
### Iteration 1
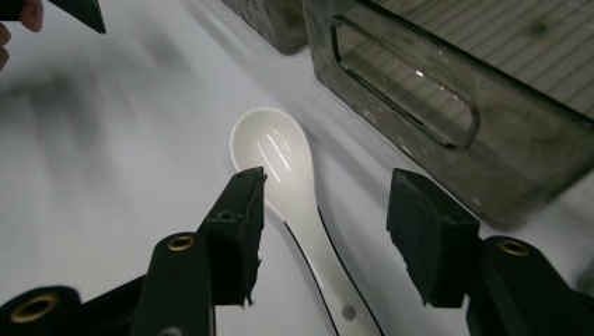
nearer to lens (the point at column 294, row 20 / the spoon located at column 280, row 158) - The spoon located at column 280, row 158.
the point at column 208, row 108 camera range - 0.218 m.
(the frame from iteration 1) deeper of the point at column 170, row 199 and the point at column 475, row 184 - The point at column 170, row 199.
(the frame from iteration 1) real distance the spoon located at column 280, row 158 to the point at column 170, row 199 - 0.073 m.

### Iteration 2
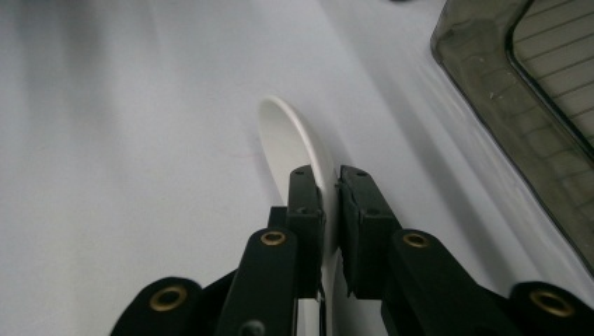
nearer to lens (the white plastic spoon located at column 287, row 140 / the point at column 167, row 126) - The white plastic spoon located at column 287, row 140.

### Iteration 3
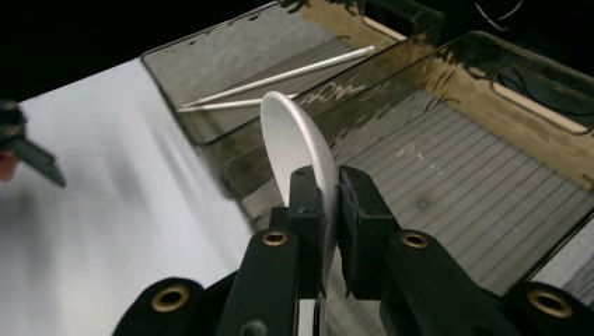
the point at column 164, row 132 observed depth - 0.338 m.
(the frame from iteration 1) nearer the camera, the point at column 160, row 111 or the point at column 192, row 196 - The point at column 192, row 196.

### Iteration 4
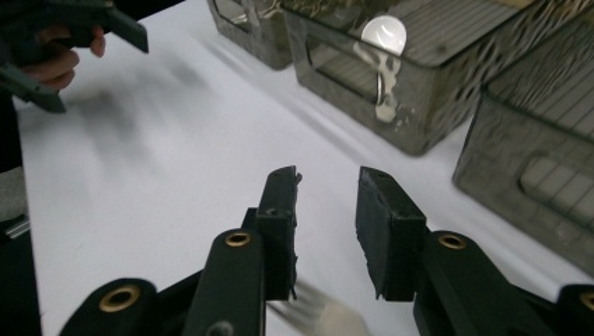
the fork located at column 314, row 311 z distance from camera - 0.168 m.
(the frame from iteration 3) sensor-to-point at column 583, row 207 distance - 0.233 m.
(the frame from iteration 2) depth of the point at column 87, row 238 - 0.125 m.
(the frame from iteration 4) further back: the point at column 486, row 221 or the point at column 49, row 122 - The point at column 49, row 122.
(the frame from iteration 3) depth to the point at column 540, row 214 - 0.233 m.
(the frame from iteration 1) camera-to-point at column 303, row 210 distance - 0.163 m.
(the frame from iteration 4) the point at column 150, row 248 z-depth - 0.214 m.
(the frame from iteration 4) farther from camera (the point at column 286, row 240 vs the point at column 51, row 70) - The point at column 51, row 70.
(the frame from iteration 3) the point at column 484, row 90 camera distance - 0.290 m.
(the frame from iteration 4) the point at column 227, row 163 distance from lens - 0.253 m.
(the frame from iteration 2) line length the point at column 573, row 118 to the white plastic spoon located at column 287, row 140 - 0.117 m.
